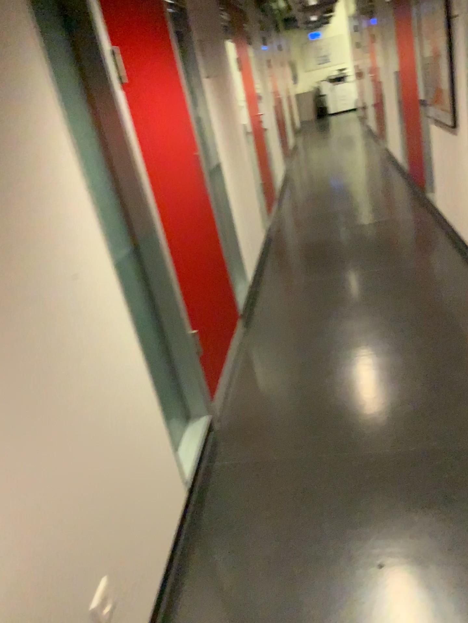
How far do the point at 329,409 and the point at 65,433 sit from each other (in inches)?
56.0

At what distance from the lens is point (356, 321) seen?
307 centimetres

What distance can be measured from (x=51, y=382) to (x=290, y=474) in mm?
1164

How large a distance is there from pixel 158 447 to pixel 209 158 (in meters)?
2.02

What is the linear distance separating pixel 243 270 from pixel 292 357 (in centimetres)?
121

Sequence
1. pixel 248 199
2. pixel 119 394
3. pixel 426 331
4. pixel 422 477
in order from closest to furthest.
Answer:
pixel 119 394 < pixel 422 477 < pixel 426 331 < pixel 248 199

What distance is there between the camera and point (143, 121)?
6.91ft

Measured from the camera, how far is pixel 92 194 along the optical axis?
184 centimetres

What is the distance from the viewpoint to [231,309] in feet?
10.7

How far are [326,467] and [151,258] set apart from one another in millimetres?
1076

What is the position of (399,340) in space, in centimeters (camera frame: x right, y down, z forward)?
(89, 19, 277)

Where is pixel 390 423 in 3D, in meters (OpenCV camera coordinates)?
(0.66, 0.50, 2.18)

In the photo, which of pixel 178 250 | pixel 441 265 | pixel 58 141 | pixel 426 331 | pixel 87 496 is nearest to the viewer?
pixel 87 496

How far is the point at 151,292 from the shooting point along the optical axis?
83.3 inches

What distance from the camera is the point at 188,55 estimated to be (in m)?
3.10

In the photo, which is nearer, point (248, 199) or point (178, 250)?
point (178, 250)

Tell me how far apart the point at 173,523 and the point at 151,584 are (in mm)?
242

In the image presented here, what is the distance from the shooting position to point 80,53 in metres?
1.77

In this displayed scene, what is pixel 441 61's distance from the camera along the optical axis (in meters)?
3.28

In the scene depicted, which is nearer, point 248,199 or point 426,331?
point 426,331

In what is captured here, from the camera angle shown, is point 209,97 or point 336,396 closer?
point 336,396

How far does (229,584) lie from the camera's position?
1649 millimetres

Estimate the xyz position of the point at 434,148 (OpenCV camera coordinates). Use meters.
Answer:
(1.51, -1.17, 3.89)
